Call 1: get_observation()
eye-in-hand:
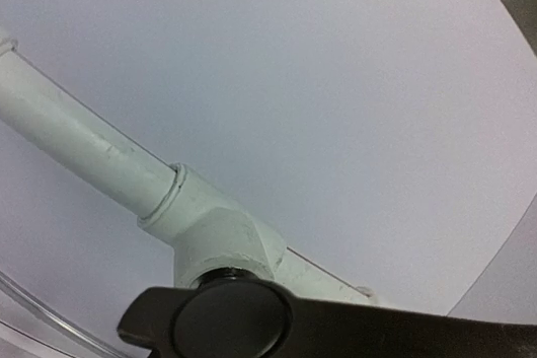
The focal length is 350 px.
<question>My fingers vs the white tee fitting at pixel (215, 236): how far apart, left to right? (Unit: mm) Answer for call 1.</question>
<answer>I'd say 12 millimeters left.</answer>
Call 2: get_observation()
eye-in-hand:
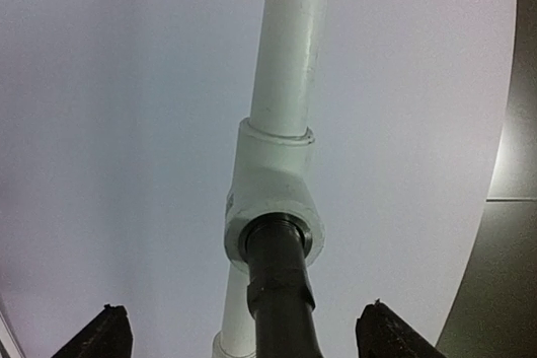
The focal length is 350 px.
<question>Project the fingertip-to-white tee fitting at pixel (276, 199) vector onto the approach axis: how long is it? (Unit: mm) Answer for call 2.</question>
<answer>Roughly 43 millimeters.</answer>
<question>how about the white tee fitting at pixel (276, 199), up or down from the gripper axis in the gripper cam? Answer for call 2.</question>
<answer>It has to go up to point at the white tee fitting at pixel (276, 199).</answer>
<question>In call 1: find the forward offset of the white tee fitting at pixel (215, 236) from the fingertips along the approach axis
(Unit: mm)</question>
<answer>That'd be 37 millimeters.</answer>
